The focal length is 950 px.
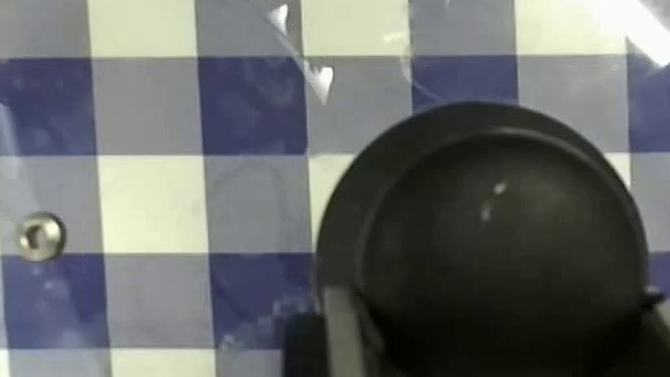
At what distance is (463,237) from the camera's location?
0.514 feet

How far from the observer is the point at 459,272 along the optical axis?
15.6 centimetres

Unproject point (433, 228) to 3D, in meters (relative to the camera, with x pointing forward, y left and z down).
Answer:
(0.158, -0.016, 0.007)

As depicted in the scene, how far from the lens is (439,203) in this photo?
0.523 feet

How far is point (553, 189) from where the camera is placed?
0.522ft

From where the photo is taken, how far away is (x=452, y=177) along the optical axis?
0.161m

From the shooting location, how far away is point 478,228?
15.7cm

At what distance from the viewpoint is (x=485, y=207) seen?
0.157 m

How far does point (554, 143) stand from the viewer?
166mm

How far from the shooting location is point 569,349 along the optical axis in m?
0.156
